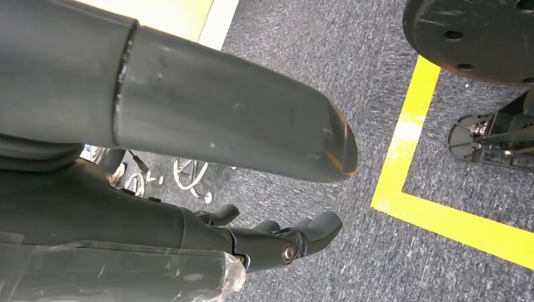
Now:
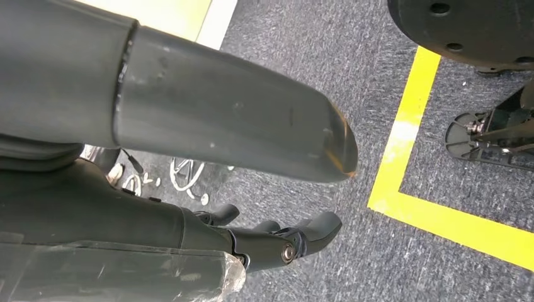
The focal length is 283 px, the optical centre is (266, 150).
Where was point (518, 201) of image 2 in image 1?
[519, 202]
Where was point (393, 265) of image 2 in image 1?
[396, 264]
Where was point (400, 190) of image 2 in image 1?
[403, 190]
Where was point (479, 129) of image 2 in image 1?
[482, 132]
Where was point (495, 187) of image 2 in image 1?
[496, 188]
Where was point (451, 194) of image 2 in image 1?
[454, 195]
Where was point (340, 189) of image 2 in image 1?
[343, 188]
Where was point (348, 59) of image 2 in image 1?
[351, 60]
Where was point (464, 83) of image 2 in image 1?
[467, 85]
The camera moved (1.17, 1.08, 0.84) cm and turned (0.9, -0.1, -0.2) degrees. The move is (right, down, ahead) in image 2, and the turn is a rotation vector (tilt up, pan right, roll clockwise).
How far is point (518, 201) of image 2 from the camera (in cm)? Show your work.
Match in image 1: (519, 202)
Lens distortion: small
Without the rotation = (519, 202) rotated by (-0.9, 0.1, 0.2) degrees = (520, 208)
Shift in y = 208 - 201 = 7 px, too small to triangulate
Estimated depth ~ 42.2 cm
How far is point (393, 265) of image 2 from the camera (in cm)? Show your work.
Match in image 1: (396, 264)
Lens distortion: small
Without the rotation = (396, 264) rotated by (-0.9, 0.1, 0.2) degrees = (397, 270)
Shift in y = 270 - 265 = 5 px, too small to triangulate
Estimated depth ~ 52.1 cm
